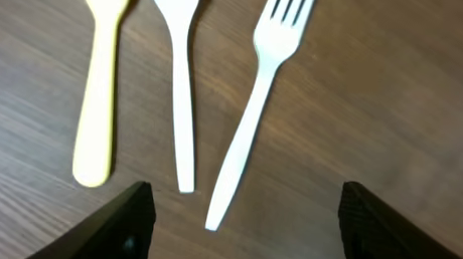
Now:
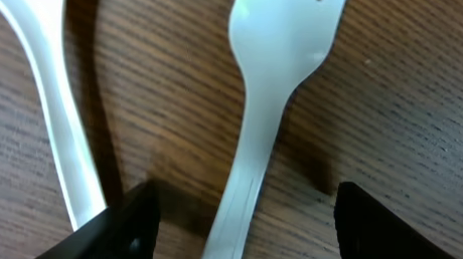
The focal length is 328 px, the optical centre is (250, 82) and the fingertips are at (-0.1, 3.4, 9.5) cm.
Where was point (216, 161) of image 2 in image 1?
[241, 96]
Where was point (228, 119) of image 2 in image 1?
[249, 77]
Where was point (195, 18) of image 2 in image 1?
[240, 29]
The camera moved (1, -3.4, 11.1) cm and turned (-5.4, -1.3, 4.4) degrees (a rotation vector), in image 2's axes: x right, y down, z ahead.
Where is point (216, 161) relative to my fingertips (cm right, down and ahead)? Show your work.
Same point in image 1: (241, 96)
Lens distortion: small
Corrected for the turn = (241, 96) rotated by (5.4, 1.3, -4.4) degrees = (248, 65)
Shift in y = 65 − 161 = -96 px
Pixels from centre = 65 − 82 = -17 px
Depth = (focal length × move down − pixels from centre × move ahead) / shift = (328 × (-3.4) − (-17) × 11.1) / (-96) = (-1115.2 − (-188.7)) / (-96) = -926.5 / (-96) = 9.7 cm
Right of the camera = (x − centre x) × depth / focal length = (216 − 250) × 9.7 / 328 = -1.0 cm
Down from the camera = (y − centre y) × depth / focal length = (161 − 82) × 9.7 / 328 = 2.3 cm
Offset = (right, down, depth) − fingertips = (-1.0, 2.3, 9.7) − (-0.1, 3.4, 9.5) = (-0.9, -1.1, 0.2) cm
Between the fingers? maybe
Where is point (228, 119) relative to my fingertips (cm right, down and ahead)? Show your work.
Same point in image 1: (249, 77)
Lens distortion: small
Corrected for the turn = (249, 77) rotated by (5.4, 1.3, -4.4) degrees = (255, 46)
Shift in y = 46 − 119 = -73 px
Pixels from centre = 46 − 82 = -36 px
Depth = (focal length × move down − pixels from centre × move ahead) / shift = (328 × (-3.4) − (-36) × 11.1) / (-73) = (-1115.2 − (-399.6)) / (-73) = -715.6 / (-73) = 9.8 cm
Right of the camera = (x − centre x) × depth / focal length = (228 − 250) × 9.8 / 328 = -0.7 cm
Down from the camera = (y − centre y) × depth / focal length = (119 − 82) × 9.8 / 328 = 1.1 cm
Offset = (right, down, depth) − fingertips = (-0.7, 1.1, 9.8) − (-0.1, 3.4, 9.5) = (-0.6, -2.3, 0.3) cm
Between the fingers? no
